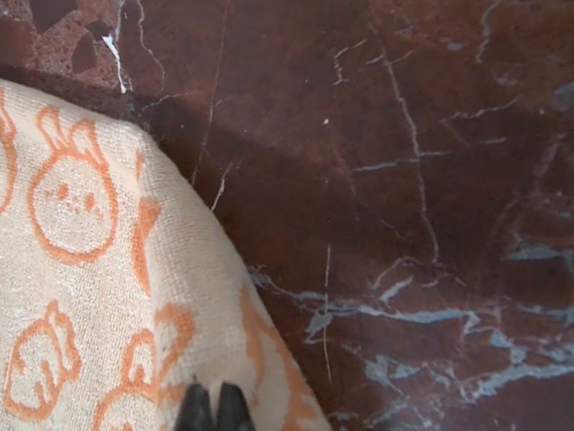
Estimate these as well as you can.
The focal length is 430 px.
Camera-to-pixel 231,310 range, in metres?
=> 0.130
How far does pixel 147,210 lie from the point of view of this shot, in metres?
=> 0.144
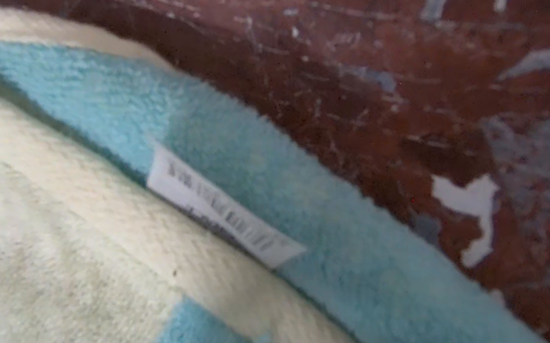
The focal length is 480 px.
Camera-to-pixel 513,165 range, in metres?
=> 0.081
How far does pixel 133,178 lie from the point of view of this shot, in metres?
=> 0.097
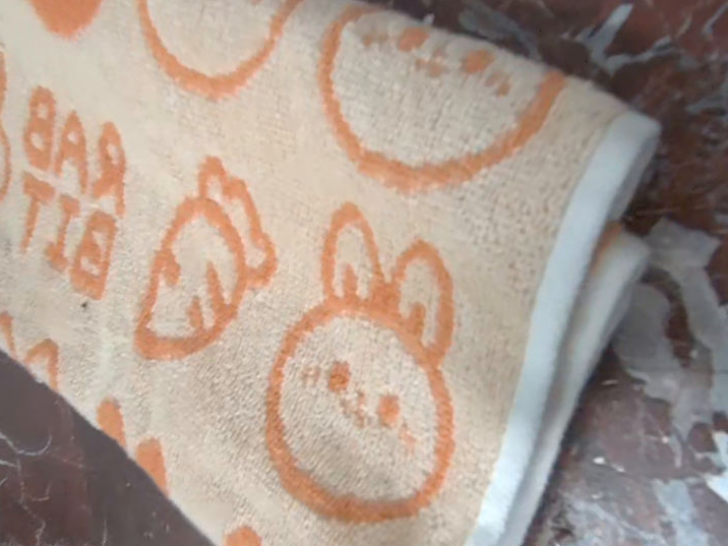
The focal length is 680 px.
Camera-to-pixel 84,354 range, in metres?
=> 0.209
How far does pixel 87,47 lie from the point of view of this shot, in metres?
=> 0.191
